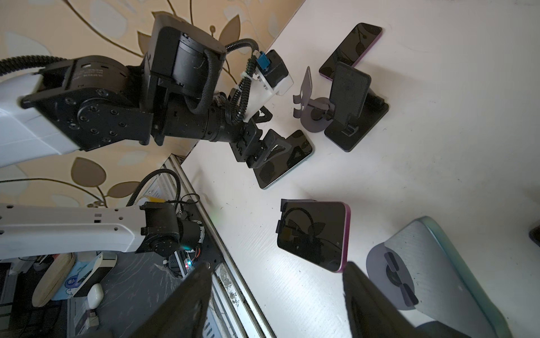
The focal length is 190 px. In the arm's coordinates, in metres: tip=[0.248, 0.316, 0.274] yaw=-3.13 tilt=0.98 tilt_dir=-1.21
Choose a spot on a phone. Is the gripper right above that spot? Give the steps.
Phone: at (314, 234)
Where the gripper would land: (332, 266)
Error right in the image ≈ -0.023 m
Error up in the image ≈ 0.032 m
Image right, in the arm's axes = (cos(yaw), sin(yaw)) = (cos(-3.13), sin(-3.13)) = (-1.000, -0.012)
Image up, in the arm's axes = (-sin(yaw), cos(yaw)) = (0.012, -1.000)
Move = error right · image right + error up · image up = -0.023 · (-1.000, -0.012) + 0.032 · (0.012, -1.000) = (0.023, -0.032) m
New position = tip + move = (0.248, 0.316) + (0.023, -0.032) = (0.271, 0.284) m
Length of the move = √(0.023² + (-0.032)²) = 0.039 m
Lined up (within 0.02 m)? 0.039 ≥ 0.02, so no
